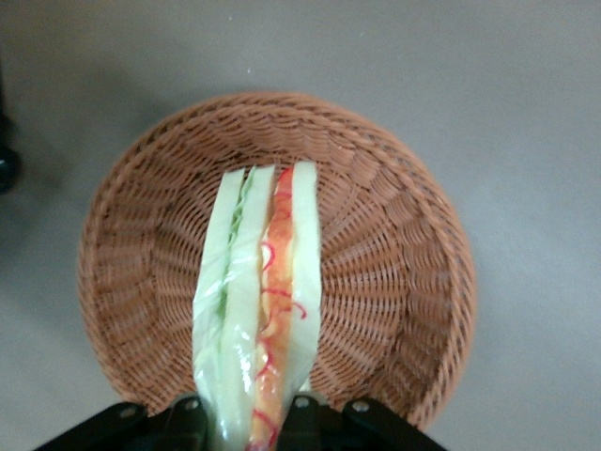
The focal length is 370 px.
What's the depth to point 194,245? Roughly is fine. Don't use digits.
thirty centimetres

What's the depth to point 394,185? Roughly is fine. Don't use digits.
twenty-four centimetres

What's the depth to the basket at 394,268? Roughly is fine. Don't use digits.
twenty-eight centimetres

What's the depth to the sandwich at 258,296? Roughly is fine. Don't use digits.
fifteen centimetres

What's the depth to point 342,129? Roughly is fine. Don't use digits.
twenty-three centimetres

